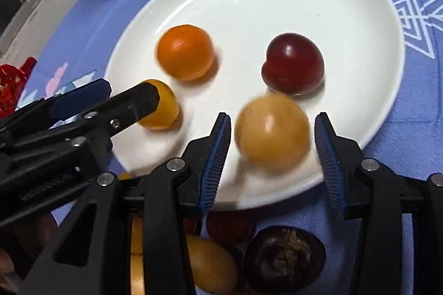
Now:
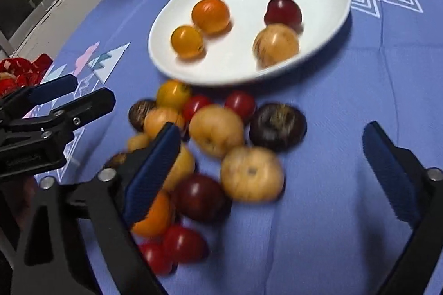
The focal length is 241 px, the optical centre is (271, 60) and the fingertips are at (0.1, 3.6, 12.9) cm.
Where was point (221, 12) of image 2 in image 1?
[199, 51]
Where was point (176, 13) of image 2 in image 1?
[144, 35]
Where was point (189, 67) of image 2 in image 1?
[160, 144]
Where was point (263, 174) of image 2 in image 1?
out of view
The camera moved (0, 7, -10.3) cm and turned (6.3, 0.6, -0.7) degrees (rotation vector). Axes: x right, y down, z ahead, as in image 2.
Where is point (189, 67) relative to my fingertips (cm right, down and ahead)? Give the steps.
Same point in image 1: (160, 144)
Lens distortion: significant, but it mostly cancels in the depth
Without the rotation = (160, 144) rotated by (-6.3, -0.6, 0.7) degrees = (150, 174)
Shift in y = 174 - 67 = 107 px
Pixels from centre = 174 - 60 = 114 px
Depth = (focal length * move down - pixels from centre * move ahead) / shift = (241 * 7 - 114 * (-10.3)) / 107 = (1687 - (-1174.2)) / 107 = 2861.2 / 107 = 26.7 cm
Right of the camera: about -9.4 cm
Down from the camera: about 0.9 cm
Offset = (right, down, depth) - fingertips = (-9.4, 0.9, 26.7) - (0.1, 3.6, 12.9) = (-9.5, -2.7, 13.8) cm
Would closing now pinch that exact spot? no
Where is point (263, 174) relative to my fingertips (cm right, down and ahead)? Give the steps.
Same point in image 1: out of view, so can't triangulate
Depth by eye: about 14.9 cm
Right of the camera: about -0.5 cm
Down from the camera: about 7.7 cm
Offset = (right, down, depth) - fingertips = (-0.5, 7.7, 14.9) - (0.1, 3.6, 12.9) = (-0.6, 4.1, 2.0) cm
Would closing now pinch that exact spot? no
